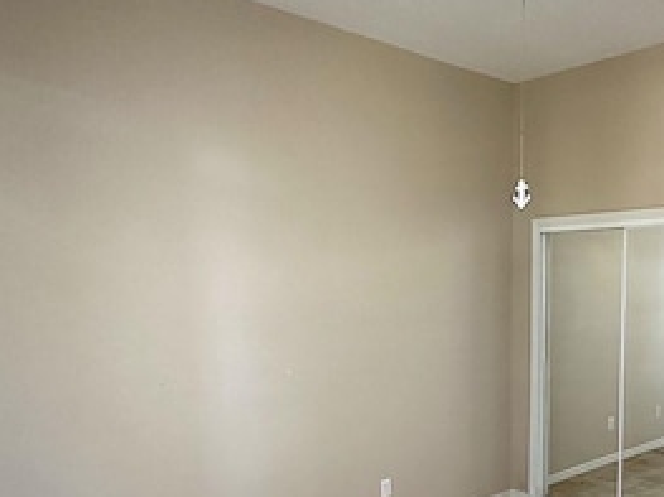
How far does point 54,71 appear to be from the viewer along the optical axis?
318 cm

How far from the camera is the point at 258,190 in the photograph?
3.62 meters

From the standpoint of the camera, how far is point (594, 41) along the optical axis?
3.83 meters

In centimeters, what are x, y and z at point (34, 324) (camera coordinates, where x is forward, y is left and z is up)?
(304, 118, -35)

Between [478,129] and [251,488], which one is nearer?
[251,488]

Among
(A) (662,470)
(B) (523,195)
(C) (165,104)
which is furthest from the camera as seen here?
(A) (662,470)

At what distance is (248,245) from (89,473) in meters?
1.30

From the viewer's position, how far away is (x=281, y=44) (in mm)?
3749

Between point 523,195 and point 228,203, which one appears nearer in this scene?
point 523,195

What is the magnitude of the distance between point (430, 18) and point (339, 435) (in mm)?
2330

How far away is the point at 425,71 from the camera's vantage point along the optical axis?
429cm

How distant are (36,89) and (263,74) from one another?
103 centimetres

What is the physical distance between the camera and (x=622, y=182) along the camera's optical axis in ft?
12.8

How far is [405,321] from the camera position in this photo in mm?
4108

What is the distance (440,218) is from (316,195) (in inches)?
36.3

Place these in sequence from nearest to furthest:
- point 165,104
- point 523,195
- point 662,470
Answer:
point 523,195, point 165,104, point 662,470

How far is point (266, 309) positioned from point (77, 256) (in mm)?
892

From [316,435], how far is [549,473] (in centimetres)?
194

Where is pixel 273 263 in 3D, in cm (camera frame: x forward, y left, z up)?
(364, 27, -11)

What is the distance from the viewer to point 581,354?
175 inches

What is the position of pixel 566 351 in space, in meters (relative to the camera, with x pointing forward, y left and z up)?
(4.48, -1.71, -0.74)

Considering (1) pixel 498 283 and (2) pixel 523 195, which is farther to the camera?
(1) pixel 498 283

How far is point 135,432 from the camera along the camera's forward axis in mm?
3210
